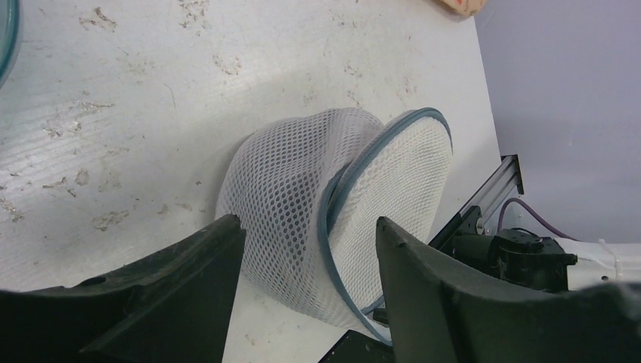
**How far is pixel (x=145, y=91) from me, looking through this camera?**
about 23.4cm

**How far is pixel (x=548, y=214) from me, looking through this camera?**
about 69.6cm

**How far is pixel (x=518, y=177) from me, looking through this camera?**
about 70.3cm

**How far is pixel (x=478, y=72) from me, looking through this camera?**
about 58.6cm

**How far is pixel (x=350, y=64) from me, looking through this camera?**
about 37.1cm

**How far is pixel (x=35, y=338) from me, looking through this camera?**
about 4.6cm

